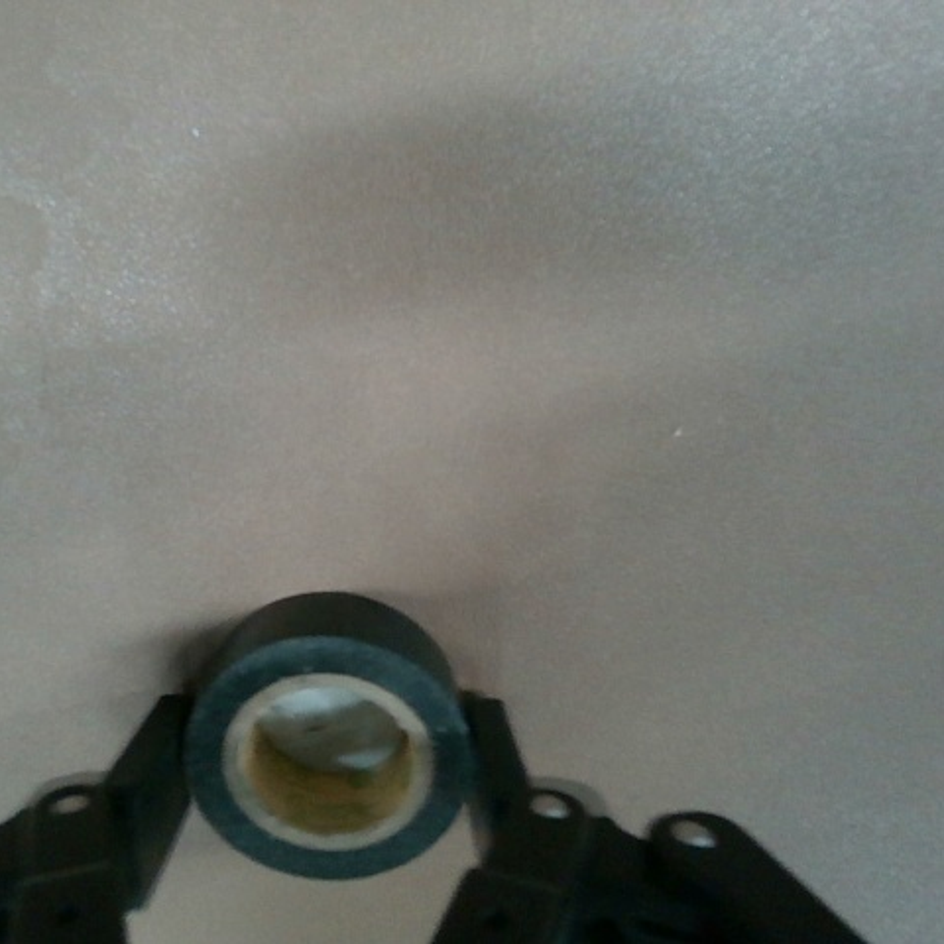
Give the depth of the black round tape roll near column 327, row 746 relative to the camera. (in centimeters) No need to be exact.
16 centimeters.

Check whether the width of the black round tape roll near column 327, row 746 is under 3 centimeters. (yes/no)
No.

